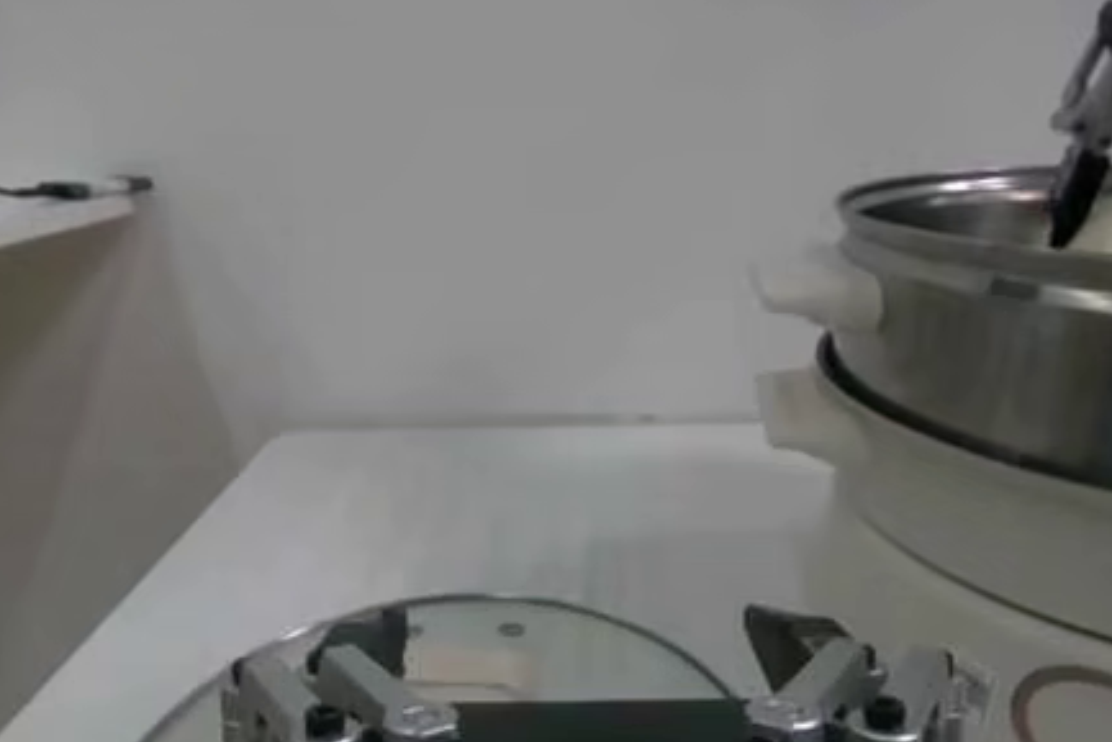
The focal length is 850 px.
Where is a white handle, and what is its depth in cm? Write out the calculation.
Pixel: (820, 288)
Endpoints: (756, 287), (879, 287)
Size in the image = 879 - 756 = 123 px
Actual size: about 4.7 cm
Depth = focal length * actual size / size in the image = 850 * 4.7 / 123 = 32.5 cm
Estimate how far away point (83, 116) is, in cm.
66.8
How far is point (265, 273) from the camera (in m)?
0.70
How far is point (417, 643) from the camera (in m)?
0.43
